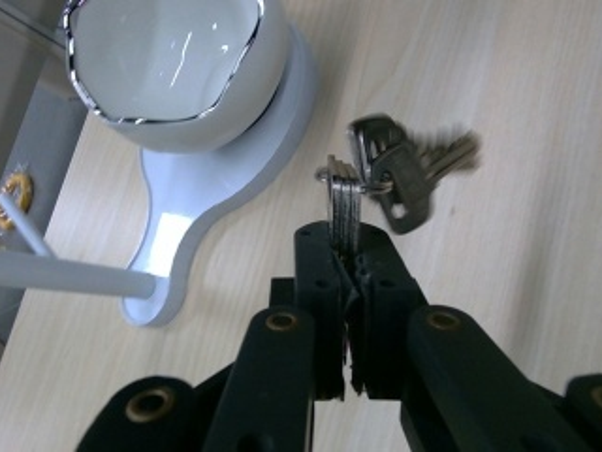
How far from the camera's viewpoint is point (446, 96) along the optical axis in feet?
0.721

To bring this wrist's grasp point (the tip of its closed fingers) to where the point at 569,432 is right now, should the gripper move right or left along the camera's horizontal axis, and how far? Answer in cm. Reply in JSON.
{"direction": "right", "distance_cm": 2.0}

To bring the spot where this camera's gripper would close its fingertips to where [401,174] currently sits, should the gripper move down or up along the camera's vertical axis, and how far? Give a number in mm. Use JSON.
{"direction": "up", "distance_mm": 20}

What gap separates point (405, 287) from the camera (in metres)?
0.079

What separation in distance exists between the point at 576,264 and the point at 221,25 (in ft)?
0.829

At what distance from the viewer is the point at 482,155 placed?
20.2cm

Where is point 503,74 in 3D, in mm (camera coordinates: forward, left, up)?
(206, -103, 77)

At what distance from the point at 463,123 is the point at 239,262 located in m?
0.160

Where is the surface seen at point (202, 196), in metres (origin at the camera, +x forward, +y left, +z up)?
(0.288, 0.070, 0.021)

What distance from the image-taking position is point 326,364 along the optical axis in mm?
80

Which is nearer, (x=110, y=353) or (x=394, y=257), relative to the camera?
(x=394, y=257)

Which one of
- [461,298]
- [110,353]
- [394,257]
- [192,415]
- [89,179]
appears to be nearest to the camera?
[192,415]

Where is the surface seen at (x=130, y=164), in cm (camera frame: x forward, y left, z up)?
(37.4, 15.6, 5.6)

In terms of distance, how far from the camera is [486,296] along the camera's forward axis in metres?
0.185

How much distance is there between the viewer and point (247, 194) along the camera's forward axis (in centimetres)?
27.4

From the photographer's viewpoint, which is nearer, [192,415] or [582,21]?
[192,415]

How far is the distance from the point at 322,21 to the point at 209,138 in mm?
124

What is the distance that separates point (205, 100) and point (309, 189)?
0.369 feet

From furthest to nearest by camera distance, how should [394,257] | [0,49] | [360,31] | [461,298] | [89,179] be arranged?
[0,49] > [89,179] > [360,31] > [461,298] > [394,257]

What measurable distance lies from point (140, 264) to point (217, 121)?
0.142 meters

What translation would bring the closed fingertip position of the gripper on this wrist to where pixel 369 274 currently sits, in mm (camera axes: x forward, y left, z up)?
(-27, -3, -4)

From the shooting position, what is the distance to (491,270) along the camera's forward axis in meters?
0.187

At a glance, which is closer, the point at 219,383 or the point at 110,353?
the point at 219,383

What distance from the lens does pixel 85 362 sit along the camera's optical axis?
1.119 ft

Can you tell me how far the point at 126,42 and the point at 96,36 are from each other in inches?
0.85

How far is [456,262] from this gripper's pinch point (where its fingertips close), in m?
0.106

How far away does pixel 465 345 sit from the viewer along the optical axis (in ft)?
0.212
